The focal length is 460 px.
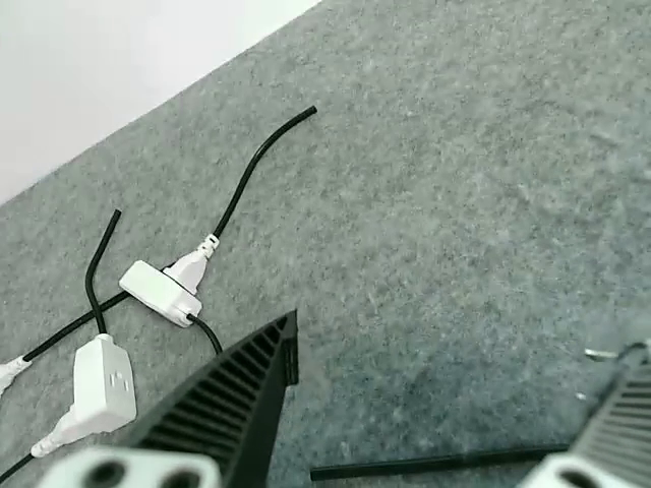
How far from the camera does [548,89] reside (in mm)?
260

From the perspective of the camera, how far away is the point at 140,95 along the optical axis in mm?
459

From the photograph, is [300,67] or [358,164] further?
[300,67]

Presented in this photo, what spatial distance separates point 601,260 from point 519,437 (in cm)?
8.7

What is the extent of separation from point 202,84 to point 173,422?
38.8cm

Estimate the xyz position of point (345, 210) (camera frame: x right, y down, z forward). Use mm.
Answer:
(12, -21, 284)

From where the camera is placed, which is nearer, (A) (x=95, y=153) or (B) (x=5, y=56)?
(B) (x=5, y=56)

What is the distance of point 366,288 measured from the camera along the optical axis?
25.4 centimetres

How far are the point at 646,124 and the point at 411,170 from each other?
0.119 meters

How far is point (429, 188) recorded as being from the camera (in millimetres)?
265

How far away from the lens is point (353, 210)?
11.08 inches

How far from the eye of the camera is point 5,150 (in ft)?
1.496

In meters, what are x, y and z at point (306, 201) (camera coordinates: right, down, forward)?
(-0.012, -0.028, 0.302)

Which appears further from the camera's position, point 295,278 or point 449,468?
point 295,278

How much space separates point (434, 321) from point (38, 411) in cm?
28.3

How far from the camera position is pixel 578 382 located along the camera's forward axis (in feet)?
0.633

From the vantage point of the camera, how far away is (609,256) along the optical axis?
209 millimetres
